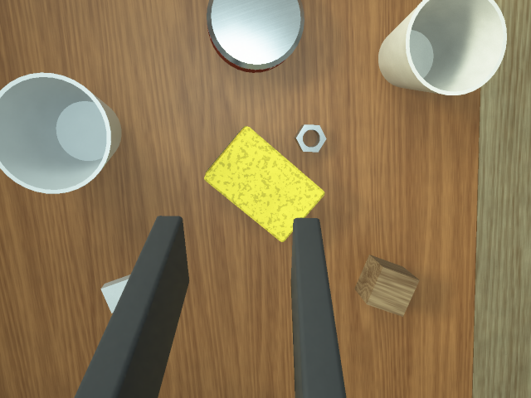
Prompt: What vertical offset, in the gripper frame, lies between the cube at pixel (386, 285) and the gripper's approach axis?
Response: Around 21 centimetres down, I think.

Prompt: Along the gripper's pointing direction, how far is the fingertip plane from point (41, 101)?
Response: Estimated 25 centimetres.

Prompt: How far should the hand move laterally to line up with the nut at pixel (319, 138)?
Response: 5 centimetres to the right to line up with the nut at pixel (319, 138).

